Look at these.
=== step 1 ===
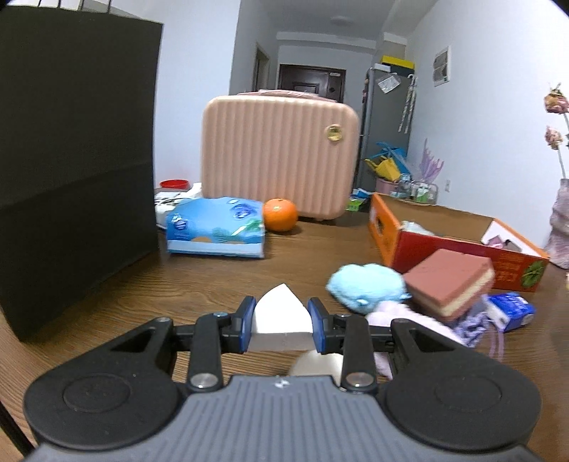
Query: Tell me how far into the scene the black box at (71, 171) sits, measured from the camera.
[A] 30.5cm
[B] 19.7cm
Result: [B] 19.7cm
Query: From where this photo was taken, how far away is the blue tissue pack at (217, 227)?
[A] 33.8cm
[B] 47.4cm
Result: [A] 33.8cm
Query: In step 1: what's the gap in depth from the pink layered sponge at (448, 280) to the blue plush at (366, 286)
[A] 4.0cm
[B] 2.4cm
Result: [A] 4.0cm
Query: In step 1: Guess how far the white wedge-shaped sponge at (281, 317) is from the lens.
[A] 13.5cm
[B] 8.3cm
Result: [A] 13.5cm
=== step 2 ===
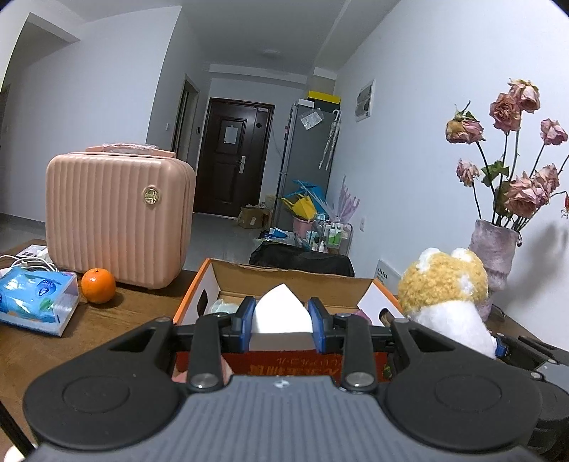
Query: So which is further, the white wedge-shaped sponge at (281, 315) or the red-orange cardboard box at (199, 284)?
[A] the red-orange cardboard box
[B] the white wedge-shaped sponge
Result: [A] the red-orange cardboard box
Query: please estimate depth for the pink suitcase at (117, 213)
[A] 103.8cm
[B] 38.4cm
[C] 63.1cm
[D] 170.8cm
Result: [B] 38.4cm
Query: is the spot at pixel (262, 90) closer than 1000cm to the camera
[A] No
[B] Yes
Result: [B] Yes
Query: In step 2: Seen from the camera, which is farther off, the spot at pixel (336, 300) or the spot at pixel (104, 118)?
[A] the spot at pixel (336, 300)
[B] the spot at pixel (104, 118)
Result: [B] the spot at pixel (104, 118)
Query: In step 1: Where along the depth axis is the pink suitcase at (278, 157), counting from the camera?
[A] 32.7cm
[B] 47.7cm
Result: [B] 47.7cm
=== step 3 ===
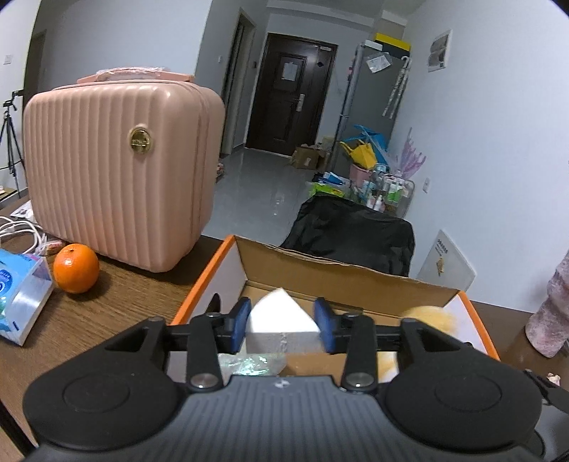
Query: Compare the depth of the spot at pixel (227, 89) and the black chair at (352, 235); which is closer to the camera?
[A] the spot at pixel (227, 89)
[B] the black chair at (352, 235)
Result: [B] the black chair at (352, 235)
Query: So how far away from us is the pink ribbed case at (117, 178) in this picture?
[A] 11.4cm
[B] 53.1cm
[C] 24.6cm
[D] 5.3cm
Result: [C] 24.6cm
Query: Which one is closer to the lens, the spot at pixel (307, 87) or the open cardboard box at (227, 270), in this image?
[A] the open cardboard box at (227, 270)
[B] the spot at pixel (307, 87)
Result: [A] the open cardboard box at (227, 270)
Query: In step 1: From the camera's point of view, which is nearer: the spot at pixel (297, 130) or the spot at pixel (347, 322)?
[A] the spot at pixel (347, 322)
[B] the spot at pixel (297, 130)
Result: [A] the spot at pixel (347, 322)
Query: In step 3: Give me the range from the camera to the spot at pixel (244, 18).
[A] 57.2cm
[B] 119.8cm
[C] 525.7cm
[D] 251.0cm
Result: [D] 251.0cm
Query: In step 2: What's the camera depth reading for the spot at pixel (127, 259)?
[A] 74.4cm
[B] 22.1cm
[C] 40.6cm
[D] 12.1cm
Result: [C] 40.6cm
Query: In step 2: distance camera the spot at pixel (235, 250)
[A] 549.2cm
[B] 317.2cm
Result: [B] 317.2cm
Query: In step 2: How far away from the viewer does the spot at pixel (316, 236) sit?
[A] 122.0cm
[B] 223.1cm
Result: [B] 223.1cm
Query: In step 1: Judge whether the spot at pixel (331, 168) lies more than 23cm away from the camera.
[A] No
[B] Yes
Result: [B] Yes
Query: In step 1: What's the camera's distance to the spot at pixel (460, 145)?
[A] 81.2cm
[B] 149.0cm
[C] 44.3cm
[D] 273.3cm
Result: [B] 149.0cm
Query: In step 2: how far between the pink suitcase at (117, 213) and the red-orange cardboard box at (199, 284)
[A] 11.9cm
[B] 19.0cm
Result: [B] 19.0cm
